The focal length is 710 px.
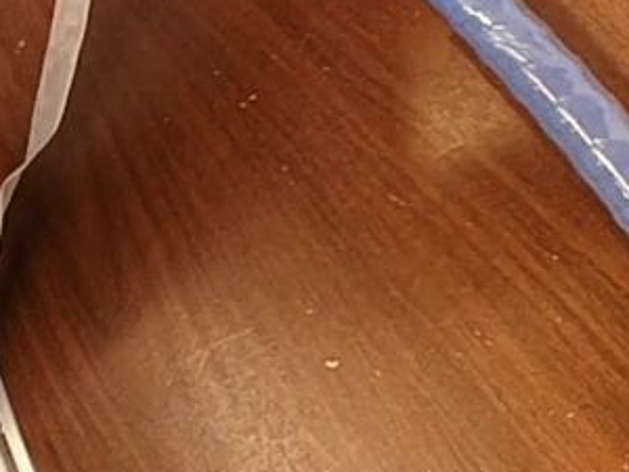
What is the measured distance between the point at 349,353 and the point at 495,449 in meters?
0.068

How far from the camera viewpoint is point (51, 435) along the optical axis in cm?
32.1

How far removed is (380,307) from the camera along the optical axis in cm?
27.1

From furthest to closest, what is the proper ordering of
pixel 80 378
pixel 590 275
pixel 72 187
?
1. pixel 72 187
2. pixel 80 378
3. pixel 590 275

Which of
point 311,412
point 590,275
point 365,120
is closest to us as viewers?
point 590,275

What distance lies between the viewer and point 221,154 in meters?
0.327

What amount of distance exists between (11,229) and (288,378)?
199mm

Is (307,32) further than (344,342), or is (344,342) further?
(307,32)

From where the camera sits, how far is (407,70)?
29.8 centimetres

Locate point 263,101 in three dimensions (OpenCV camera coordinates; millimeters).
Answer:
(-23, -62, 326)

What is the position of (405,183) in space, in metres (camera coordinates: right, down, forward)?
(0.036, -0.021, 0.283)

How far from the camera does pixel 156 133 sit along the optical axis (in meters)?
0.350

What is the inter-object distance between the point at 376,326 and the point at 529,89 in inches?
4.12

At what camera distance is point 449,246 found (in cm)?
26.7

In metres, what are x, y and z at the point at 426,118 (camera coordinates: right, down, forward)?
(0.046, -0.048, 0.287)

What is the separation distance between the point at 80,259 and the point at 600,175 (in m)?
0.248

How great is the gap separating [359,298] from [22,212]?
0.695 feet

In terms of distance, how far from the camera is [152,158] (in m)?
0.346

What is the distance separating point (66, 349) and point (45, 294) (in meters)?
0.035

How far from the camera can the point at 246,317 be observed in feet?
0.965

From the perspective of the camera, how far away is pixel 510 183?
263mm

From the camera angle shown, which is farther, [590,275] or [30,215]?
[30,215]
